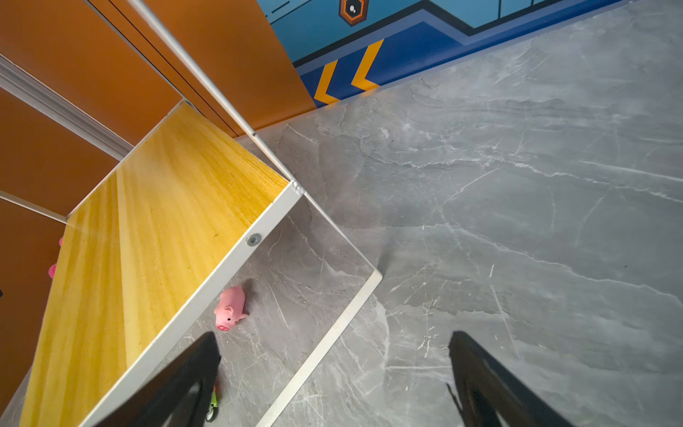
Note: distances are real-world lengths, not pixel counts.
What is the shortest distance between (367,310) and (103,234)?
0.257m

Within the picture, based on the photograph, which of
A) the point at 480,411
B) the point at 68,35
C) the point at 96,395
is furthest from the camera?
the point at 68,35

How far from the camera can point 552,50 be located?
0.294m

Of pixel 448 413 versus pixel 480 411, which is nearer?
pixel 480 411

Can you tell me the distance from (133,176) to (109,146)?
611mm

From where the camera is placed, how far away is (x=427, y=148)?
1.004 feet

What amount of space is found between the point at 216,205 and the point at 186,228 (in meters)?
0.027

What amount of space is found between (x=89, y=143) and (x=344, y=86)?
718mm

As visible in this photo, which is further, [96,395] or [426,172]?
[426,172]

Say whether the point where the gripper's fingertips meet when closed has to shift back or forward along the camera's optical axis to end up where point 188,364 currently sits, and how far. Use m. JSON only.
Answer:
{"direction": "back", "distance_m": 0.018}

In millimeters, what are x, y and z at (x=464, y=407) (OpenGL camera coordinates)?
(47, -66, -86)

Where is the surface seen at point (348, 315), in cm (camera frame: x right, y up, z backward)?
(1.4, -10.3, -24.8)

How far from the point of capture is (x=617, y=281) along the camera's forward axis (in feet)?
0.568

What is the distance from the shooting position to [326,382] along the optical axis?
22.7cm

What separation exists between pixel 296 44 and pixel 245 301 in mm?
396

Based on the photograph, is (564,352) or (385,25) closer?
(564,352)

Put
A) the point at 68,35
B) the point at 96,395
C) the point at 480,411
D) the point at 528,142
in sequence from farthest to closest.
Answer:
the point at 68,35
the point at 528,142
the point at 96,395
the point at 480,411

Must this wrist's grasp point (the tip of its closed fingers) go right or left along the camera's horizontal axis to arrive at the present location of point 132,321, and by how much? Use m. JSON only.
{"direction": "left", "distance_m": 0.119}

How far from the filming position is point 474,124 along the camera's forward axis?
29.2 centimetres

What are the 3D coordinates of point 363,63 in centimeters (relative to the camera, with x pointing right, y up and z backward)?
(5.2, 23.9, -42.2)

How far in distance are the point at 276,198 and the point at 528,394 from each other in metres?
0.123

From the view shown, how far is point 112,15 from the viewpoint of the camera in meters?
0.419

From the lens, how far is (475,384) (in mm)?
79

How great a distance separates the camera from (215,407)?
0.867 feet

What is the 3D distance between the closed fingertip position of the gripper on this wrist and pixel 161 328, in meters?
0.097

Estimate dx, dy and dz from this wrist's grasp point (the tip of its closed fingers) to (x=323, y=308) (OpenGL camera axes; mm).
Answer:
(-12, -52, -169)

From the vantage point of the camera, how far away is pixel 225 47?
0.438m
